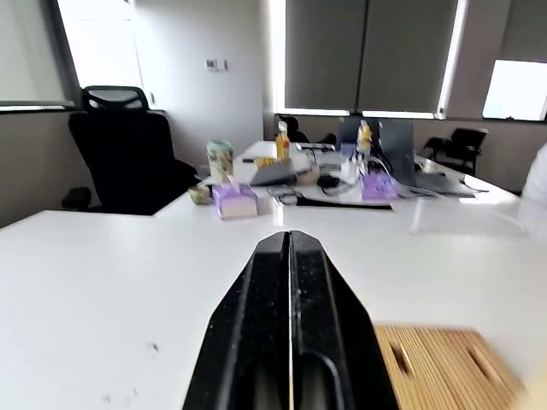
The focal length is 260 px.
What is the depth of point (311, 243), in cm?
8.2
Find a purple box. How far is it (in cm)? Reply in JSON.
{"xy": [234, 202], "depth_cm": 65.0}
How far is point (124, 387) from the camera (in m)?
0.26
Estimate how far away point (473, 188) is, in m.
1.00
